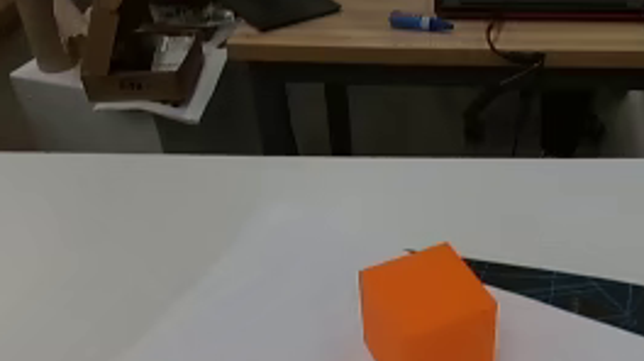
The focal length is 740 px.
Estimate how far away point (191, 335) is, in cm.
39.7
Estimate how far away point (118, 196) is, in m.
0.726
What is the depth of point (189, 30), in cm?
162.7
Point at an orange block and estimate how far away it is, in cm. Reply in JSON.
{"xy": [428, 310], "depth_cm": 33.9}
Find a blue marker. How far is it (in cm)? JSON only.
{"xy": [401, 20], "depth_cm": 125.1}
